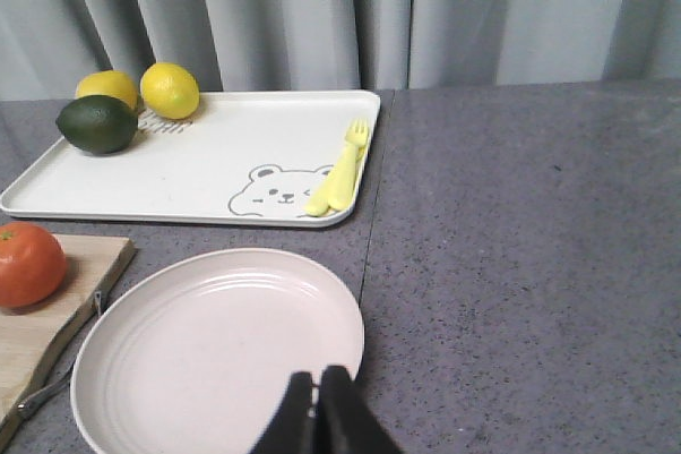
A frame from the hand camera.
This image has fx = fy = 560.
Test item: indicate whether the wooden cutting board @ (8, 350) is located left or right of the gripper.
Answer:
Left.
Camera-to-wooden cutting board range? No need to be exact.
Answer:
41 cm.
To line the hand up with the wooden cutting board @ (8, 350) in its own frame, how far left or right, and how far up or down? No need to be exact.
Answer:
23 cm to the left / 14 cm down.
